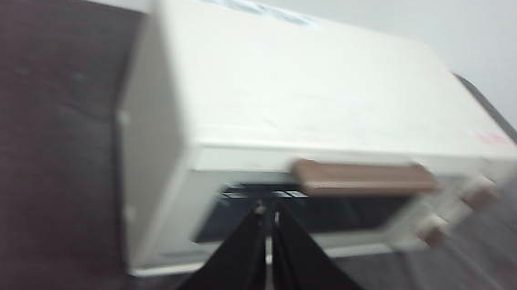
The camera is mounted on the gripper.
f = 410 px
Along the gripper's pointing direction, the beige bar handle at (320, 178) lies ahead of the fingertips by 0.14 m.
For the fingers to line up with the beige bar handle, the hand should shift 0.04 m right.
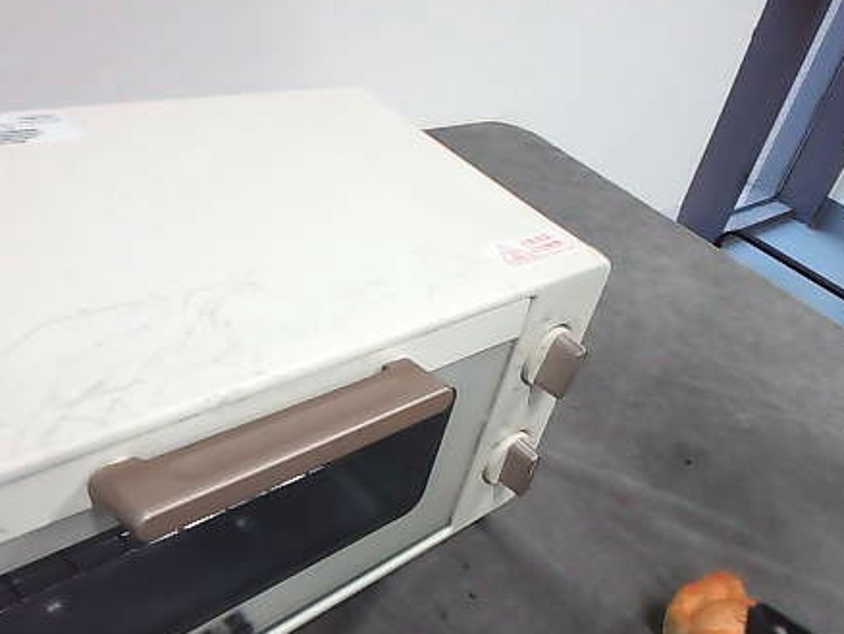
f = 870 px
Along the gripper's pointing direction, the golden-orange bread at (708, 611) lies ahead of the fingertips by 0.34 m.
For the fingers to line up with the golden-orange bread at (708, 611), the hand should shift 0.12 m right.
